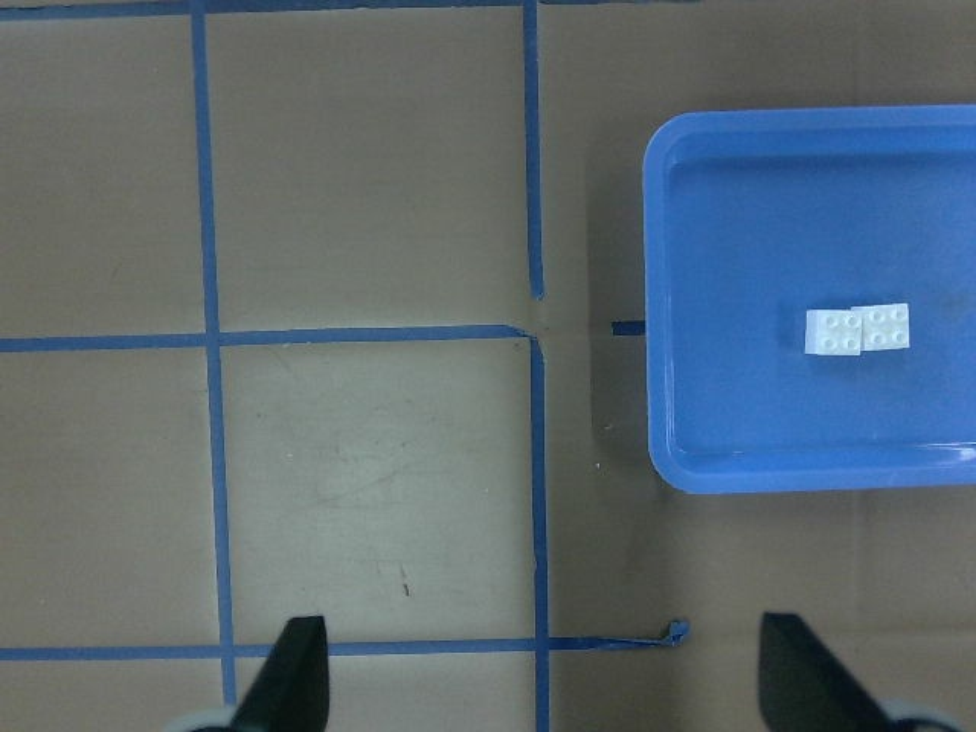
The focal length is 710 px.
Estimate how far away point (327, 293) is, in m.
0.525
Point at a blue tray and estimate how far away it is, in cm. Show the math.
Location: (784, 212)
Edges: (809, 110), (814, 488)
Apparent size = √((814 − 809)² + (488 − 110)²) = 378 px
Physical size ≈ 26.3 cm
Distance = focal length × physical size / apparent size = 710 × 26.3 / 378 = 49.4 cm
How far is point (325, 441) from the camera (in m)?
0.532
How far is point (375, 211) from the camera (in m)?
0.521
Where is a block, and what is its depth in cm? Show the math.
Location: (831, 331)
Edges: (833, 310), (833, 354)
Apparent size = 354 − 310 = 44 px
Physical size ≈ 3.2 cm
Distance = focal length × physical size / apparent size = 710 × 3.2 / 44 = 51.6 cm
